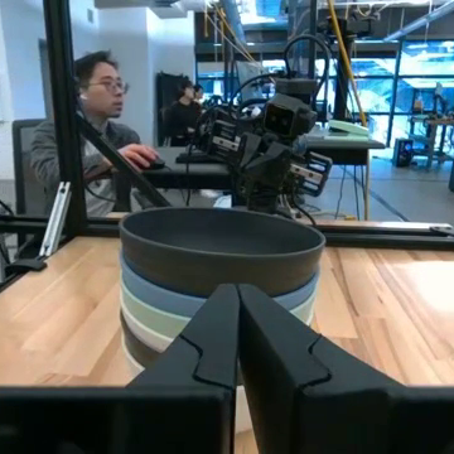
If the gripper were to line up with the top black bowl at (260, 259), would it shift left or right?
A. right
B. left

A

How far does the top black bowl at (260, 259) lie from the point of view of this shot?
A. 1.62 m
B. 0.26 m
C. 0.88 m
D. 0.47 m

B

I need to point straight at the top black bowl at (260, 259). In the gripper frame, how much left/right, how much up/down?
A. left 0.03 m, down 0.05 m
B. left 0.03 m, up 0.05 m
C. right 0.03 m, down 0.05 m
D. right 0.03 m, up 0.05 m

C

